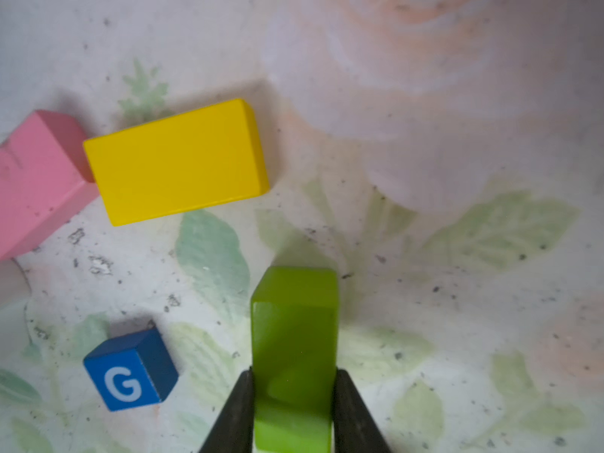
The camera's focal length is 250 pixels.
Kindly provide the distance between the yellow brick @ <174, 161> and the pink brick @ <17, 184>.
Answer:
Best guess: 6.5 centimeters.
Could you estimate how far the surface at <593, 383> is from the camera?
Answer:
Somewhere near 11.0 centimeters.
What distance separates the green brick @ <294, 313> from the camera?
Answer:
8.0 centimeters.
